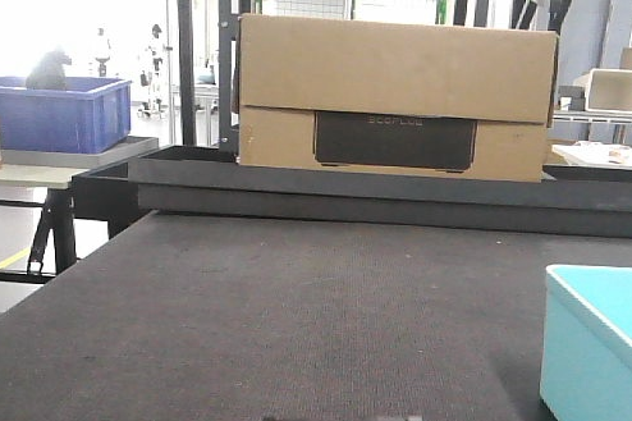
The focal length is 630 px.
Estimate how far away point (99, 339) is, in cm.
54.7
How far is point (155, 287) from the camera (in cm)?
67.3
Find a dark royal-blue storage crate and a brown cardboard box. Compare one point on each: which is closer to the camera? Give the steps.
Dark royal-blue storage crate: pixel (55, 114), depth ≈ 149.0 cm
Brown cardboard box: pixel (394, 96), depth ≈ 94.0 cm
Compare the depths: 94.0 < 149.0
Answer: brown cardboard box
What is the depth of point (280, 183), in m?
0.953
